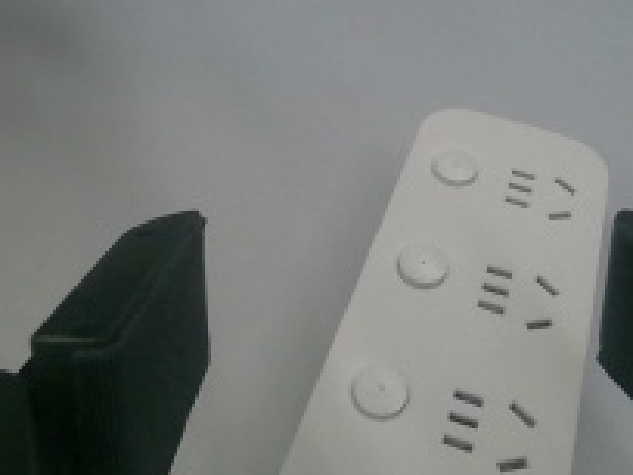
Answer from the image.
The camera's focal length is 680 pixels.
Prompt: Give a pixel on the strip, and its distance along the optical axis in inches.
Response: column 466, row 355, 7.3 inches

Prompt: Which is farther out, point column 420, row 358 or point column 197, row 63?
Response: point column 197, row 63

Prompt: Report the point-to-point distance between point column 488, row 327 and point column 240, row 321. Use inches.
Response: about 3.2 inches

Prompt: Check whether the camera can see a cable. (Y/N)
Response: N

